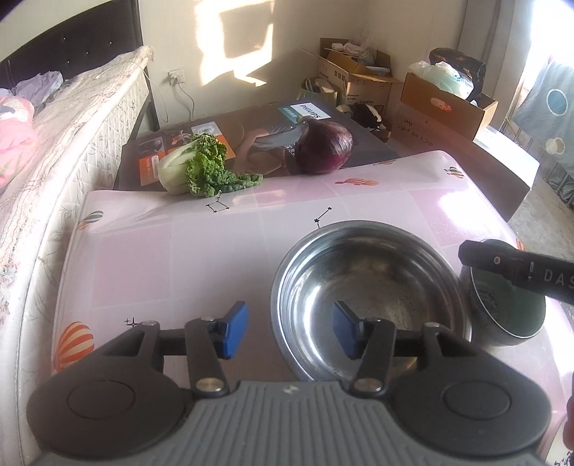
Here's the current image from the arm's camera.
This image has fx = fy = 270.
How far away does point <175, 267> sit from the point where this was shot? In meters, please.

0.265 m.

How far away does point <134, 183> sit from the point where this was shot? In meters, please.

0.428 m.

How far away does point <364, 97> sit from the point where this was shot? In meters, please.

1.292 m.

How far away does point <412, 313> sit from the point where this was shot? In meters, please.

0.221 m.

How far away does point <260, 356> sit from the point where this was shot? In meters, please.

0.211 m.

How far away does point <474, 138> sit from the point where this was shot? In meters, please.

0.674 m.

